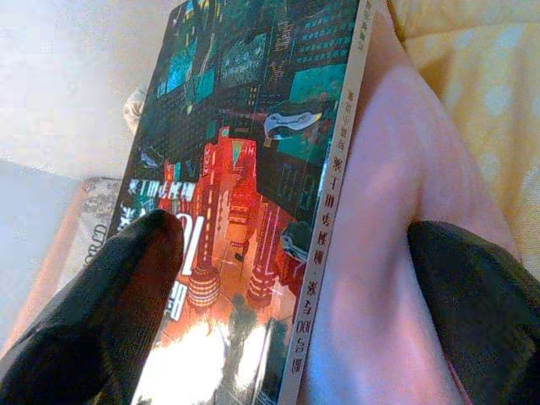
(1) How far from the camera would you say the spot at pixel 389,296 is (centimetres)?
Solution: It's about 9.5 centimetres away.
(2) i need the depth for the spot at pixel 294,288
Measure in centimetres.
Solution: That's 9.8 centimetres.
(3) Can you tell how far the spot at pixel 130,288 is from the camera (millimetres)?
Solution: Somewhere near 67 millimetres.
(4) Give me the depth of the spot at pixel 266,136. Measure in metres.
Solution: 0.125 metres.
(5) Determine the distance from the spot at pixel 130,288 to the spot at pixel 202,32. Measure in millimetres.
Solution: I'd say 168 millimetres.
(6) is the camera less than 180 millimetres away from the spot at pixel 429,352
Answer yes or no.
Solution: yes
